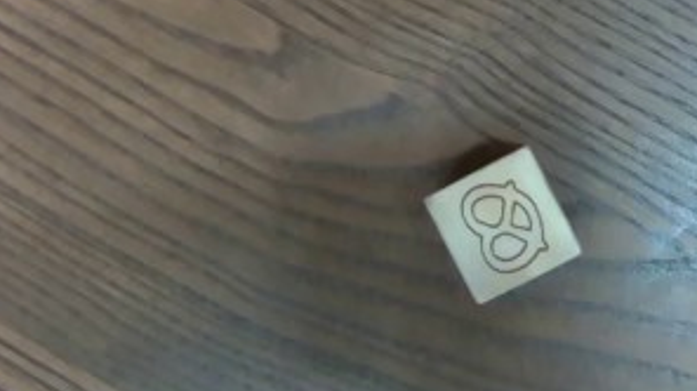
Operator: Find the depth of the spot at (69,93).
[1] 9.6 in
[2] 3.4 in
[3] 5.7 in
[4] 16.0 in
Robot: 1
Operator: Determine the distance from the spot at (220,349) to the spot at (573,215).
[1] 3.0 in
[2] 4.5 in
[3] 2.0 in
Robot: 2
Operator: If you stretched a string from the spot at (396,215) straight to the spot at (182,257), how long would it be?
[1] 8.7 in
[2] 4.8 in
[3] 15.9 in
[4] 2.6 in
Robot: 4
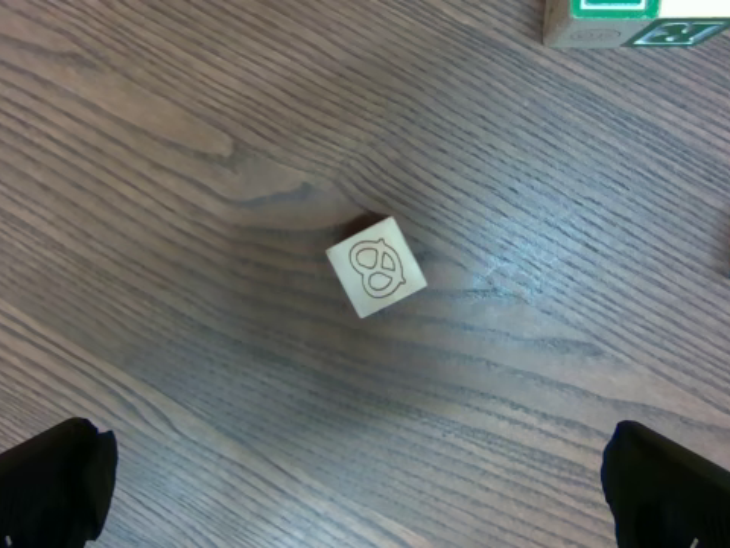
Operator: Find the depth of the spot at (216,84).
[1] 8.5 in
[2] 4.0 in
[3] 17.9 in
Robot: 1
Operator: Determine the distance from the spot at (216,245) to the spot at (148,223).
[1] 1.3 in
[2] 6.4 in
[3] 2.9 in
[4] 0.6 in
Robot: 1
Operator: If you stretched a string from the spot at (332,393) straight to the spot at (216,84), how long would it be?
[1] 3.3 in
[2] 5.9 in
[3] 1.9 in
[4] 1.1 in
Robot: 2
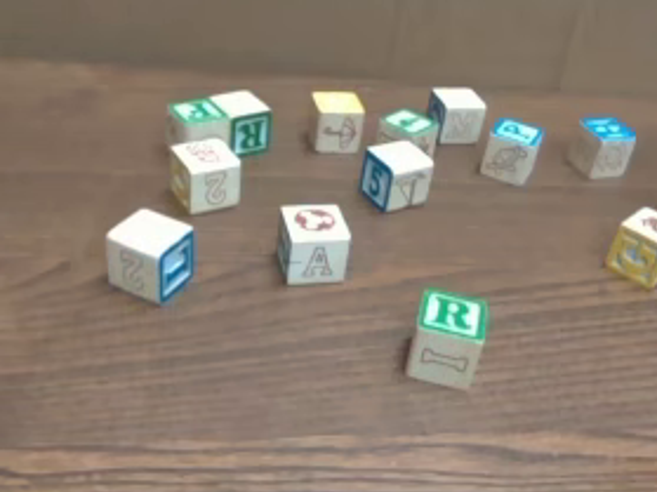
Operator: Find the depth of the spot at (321,309).
[1] 14.9 in
[2] 30.5 in
Robot: 1
Operator: Determine the distance from the spot at (191,290) to the spot at (274,269).
[1] 1.8 in
[2] 0.9 in
[3] 1.3 in
[4] 0.6 in
Robot: 1
Operator: If you stretched a string from the spot at (453,434) straight to the spot at (31,394), how long would it be?
[1] 15.2 in
[2] 72.7 in
[3] 33.2 in
[4] 6.9 in
Robot: 4
